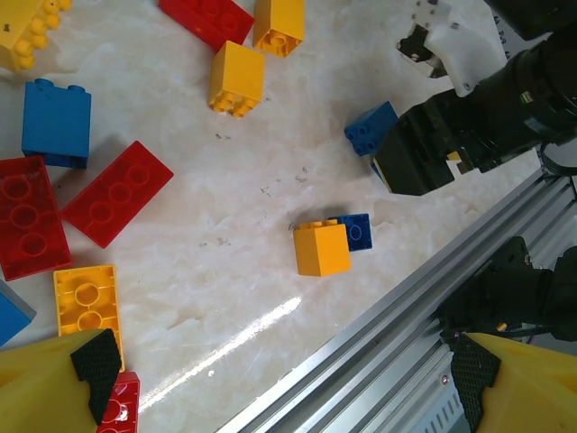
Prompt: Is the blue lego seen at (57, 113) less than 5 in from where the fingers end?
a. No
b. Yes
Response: a. No

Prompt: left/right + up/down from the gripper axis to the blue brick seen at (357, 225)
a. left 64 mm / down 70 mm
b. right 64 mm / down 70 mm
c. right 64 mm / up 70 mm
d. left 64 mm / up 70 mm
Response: b. right 64 mm / down 70 mm

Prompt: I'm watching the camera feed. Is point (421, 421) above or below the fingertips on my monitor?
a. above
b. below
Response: b. below

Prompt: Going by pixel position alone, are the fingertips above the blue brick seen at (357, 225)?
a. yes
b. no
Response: b. no

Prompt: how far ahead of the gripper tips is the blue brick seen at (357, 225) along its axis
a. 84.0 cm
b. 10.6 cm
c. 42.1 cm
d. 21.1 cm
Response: d. 21.1 cm

